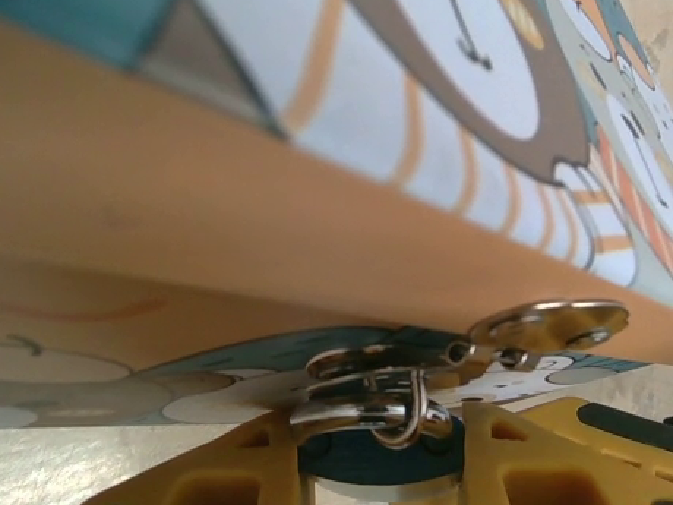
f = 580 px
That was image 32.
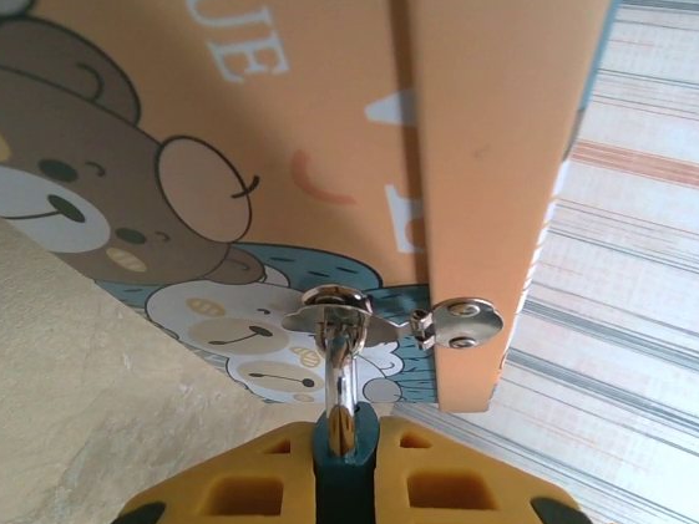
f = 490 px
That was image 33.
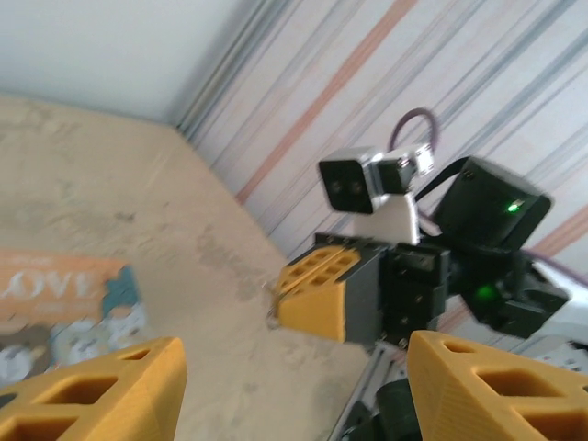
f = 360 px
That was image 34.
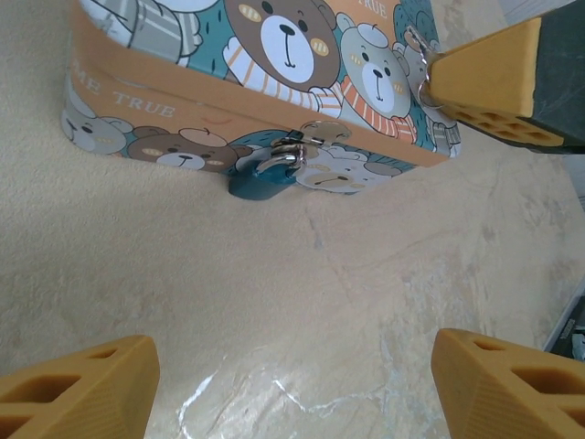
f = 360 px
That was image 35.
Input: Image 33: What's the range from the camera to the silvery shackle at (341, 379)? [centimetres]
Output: 8.1 centimetres
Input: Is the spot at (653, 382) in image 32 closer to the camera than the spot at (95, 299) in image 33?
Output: no
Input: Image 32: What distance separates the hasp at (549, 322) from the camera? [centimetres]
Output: 5.9 centimetres
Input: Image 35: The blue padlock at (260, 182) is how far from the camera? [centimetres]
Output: 16.8 centimetres
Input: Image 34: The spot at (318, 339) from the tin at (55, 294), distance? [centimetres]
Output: 45.7 centimetres
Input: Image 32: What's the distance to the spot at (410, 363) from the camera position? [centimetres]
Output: 7.2 centimetres
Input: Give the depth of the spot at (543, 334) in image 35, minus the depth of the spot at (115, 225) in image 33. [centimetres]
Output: 26.8 centimetres
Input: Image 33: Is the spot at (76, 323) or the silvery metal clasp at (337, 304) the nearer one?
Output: the silvery metal clasp at (337, 304)
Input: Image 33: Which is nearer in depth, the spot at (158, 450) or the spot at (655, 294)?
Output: the spot at (158, 450)
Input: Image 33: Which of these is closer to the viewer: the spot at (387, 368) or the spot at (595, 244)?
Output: the spot at (387, 368)
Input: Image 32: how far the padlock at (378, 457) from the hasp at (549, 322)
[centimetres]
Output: 3.6 centimetres
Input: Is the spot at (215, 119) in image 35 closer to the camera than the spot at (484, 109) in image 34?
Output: yes
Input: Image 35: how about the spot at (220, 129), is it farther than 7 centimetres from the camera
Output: yes
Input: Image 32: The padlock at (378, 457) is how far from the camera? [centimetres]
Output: 8.3 centimetres
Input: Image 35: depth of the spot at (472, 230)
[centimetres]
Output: 31.7 centimetres
